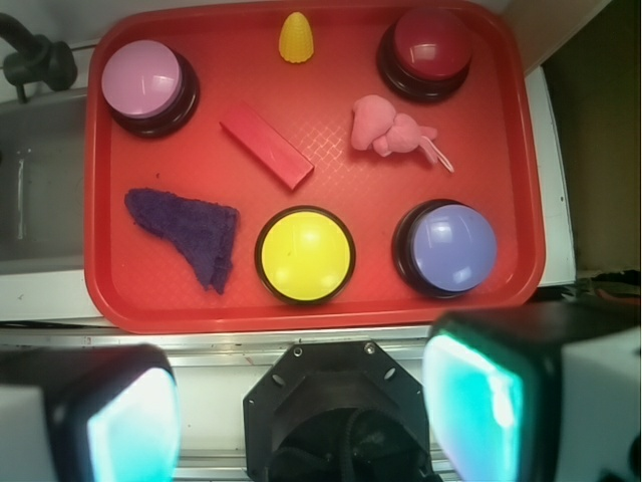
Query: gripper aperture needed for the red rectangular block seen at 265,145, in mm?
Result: Probably around 29 millimeters.
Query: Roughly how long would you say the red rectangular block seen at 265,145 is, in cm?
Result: That's around 9.5 centimeters.
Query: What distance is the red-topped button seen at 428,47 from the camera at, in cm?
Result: Depth: 28.3 centimeters.
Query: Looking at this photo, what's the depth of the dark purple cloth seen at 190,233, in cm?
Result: 30.4 centimeters.
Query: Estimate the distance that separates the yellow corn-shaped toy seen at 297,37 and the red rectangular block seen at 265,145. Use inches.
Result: Roughly 4.1 inches.
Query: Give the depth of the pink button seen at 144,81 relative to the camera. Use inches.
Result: Roughly 11.5 inches.
